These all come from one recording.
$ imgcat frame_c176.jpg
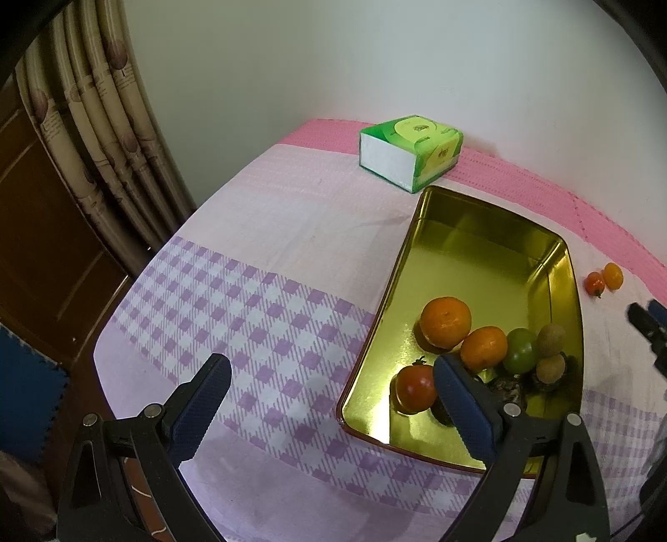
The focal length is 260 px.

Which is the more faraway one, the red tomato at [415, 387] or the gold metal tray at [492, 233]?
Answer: the gold metal tray
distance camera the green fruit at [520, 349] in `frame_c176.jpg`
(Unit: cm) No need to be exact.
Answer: ~15 cm
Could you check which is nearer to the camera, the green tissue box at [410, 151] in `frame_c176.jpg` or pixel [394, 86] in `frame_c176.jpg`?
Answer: the green tissue box at [410, 151] in `frame_c176.jpg`
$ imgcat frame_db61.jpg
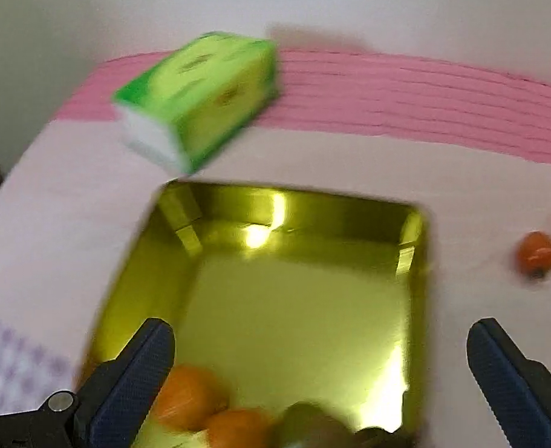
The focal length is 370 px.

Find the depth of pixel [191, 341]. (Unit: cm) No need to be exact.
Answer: ~23 cm
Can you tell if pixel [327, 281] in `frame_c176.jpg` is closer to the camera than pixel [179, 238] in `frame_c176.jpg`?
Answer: yes
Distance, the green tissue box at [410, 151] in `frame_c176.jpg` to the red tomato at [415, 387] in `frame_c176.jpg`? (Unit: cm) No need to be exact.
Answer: ~25 cm
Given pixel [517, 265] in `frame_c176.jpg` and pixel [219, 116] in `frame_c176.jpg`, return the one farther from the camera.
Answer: pixel [219, 116] in `frame_c176.jpg`
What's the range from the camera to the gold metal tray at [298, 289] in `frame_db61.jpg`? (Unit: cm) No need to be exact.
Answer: ~24 cm
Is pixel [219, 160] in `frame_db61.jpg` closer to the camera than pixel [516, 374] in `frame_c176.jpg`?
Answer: no
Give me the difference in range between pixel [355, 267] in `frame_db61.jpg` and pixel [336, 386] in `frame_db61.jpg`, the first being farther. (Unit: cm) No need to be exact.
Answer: ~4 cm
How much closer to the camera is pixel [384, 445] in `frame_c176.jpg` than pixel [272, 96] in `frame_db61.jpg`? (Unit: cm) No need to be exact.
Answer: 23 cm
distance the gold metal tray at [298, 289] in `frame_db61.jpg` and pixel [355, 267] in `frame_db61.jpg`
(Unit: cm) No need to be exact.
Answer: ~4 cm
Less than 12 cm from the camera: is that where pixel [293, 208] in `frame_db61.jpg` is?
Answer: no
